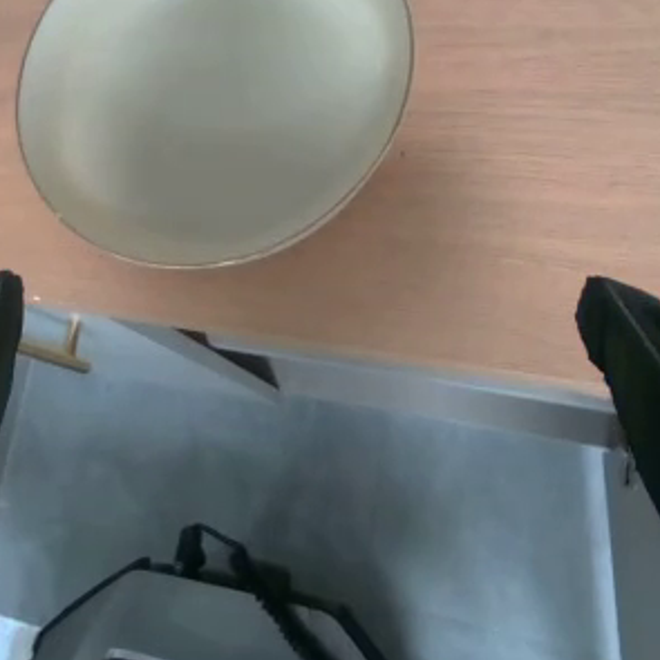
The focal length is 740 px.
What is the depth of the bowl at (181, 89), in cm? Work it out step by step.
Actual span ~ 13.5 cm
Opposite edges: (19, 89), (408, 89)
Span in the image = 408 - 19 = 389 px
Distance from the camera = focal length * actual span / span in the image = 740 * 13.5 / 389 = 25.7 cm
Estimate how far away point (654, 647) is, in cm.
59.8
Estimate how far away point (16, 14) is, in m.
0.281
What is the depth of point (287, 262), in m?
0.235
